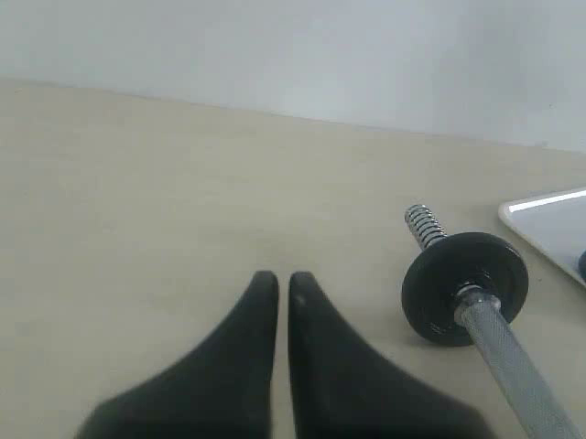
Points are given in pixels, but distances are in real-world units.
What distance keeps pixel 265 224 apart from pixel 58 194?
210mm

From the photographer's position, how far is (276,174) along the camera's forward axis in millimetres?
543

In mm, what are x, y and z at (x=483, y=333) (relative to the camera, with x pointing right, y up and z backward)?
(124, -86, -292)

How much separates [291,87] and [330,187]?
0.668ft

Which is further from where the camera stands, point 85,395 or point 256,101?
point 256,101

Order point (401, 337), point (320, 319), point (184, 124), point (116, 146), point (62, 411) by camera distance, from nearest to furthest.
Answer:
1. point (320, 319)
2. point (62, 411)
3. point (401, 337)
4. point (116, 146)
5. point (184, 124)

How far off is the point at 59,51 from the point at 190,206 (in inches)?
14.21

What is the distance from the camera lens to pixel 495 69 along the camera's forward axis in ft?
2.033

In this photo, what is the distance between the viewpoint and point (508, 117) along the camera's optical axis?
66.3 cm

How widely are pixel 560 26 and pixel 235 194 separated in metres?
0.464

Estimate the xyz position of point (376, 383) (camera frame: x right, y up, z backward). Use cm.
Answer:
(1.3, -2.8, -7.0)

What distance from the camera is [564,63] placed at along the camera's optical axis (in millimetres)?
608

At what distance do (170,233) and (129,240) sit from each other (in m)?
0.037

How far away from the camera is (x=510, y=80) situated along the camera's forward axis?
2.061 feet

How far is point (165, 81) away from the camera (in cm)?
66.6

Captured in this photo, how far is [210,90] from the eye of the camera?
2.199 feet

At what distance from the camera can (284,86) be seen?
2.159 ft

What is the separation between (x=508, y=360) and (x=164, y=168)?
0.396 m

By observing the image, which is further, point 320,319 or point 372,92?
point 372,92

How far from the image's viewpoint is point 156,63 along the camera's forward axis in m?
0.649

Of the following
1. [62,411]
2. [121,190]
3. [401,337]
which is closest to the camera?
[62,411]

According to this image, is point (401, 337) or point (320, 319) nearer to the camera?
point (320, 319)

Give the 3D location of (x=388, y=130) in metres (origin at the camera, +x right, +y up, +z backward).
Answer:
(0.149, 0.106, -0.690)
